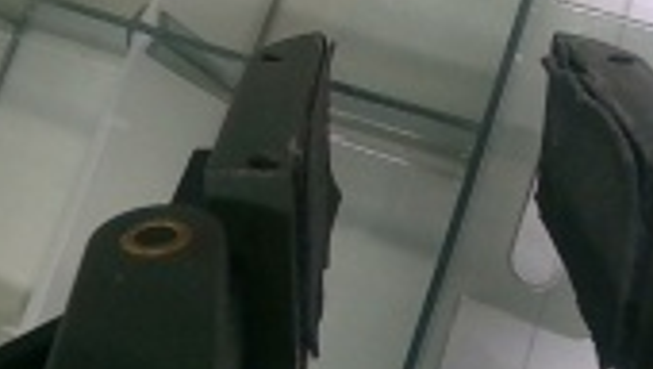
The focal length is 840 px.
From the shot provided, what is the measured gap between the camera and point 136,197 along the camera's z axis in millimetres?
155

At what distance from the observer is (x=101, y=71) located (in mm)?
160

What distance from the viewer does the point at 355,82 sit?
0.488 ft

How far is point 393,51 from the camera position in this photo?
148 mm

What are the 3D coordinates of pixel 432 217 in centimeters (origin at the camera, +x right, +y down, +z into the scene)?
(1.8, 0.5, 14.4)

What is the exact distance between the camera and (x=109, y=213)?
0.512 feet

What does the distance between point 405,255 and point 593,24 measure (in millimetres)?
52

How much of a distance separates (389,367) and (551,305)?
0.094ft

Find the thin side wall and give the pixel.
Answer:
(520, 28)

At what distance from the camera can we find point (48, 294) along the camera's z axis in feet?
0.516

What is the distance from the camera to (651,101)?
80 mm

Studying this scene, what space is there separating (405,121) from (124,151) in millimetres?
52

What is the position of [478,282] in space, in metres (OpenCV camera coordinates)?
(0.026, 0.016, 0.142)

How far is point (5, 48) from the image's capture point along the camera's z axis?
163 millimetres
